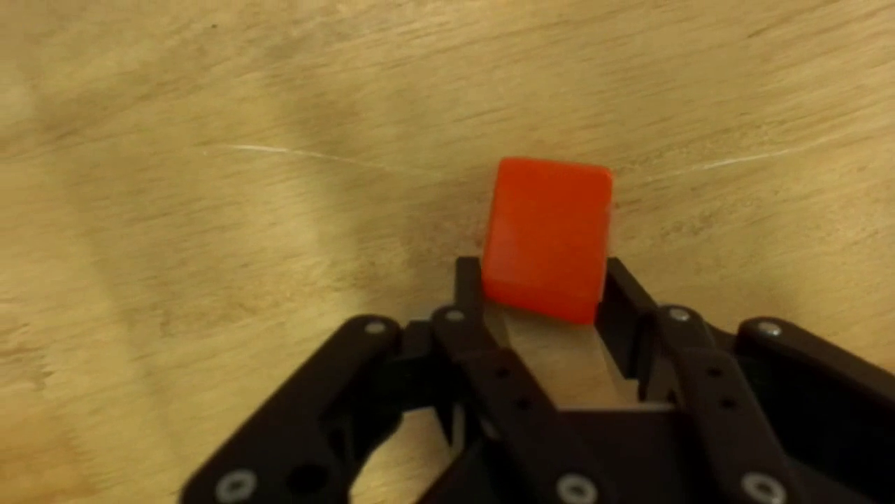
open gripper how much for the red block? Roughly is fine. ~3 centimetres.
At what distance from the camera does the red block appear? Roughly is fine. ~14 centimetres.
